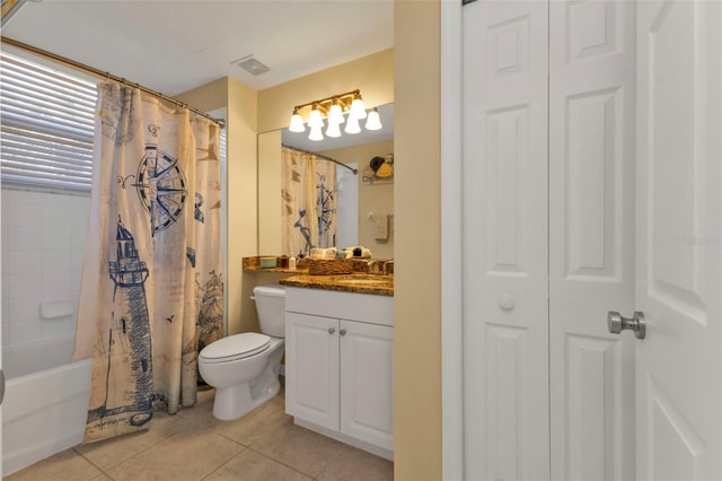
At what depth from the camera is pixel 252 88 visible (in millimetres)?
2637

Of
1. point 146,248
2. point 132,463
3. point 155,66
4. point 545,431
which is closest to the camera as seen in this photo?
point 545,431

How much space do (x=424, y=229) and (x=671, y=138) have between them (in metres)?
0.72

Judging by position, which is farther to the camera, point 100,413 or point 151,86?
point 151,86

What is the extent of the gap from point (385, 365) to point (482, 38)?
4.65 ft

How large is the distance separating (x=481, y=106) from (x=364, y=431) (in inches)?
61.4

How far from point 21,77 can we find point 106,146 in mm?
691

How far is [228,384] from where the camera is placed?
1959 mm

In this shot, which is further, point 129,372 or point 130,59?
point 130,59

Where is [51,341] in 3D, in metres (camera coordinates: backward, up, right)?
(-2.25, -0.69, -2.13)

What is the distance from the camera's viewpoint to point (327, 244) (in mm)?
2457

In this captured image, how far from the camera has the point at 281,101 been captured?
8.37ft

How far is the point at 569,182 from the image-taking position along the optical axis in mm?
1065

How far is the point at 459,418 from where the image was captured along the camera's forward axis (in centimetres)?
121

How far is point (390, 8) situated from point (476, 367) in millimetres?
1810

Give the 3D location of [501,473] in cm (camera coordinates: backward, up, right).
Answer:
(-117, -83, 50)

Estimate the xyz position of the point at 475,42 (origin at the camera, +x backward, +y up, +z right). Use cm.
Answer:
(-119, 72, 42)

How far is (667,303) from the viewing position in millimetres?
687

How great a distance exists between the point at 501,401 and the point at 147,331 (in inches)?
75.1

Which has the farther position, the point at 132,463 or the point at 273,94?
the point at 273,94

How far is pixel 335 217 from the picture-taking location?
7.91ft

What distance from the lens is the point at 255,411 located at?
2.08 metres

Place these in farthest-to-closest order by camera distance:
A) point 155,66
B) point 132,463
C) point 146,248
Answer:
1. point 155,66
2. point 146,248
3. point 132,463
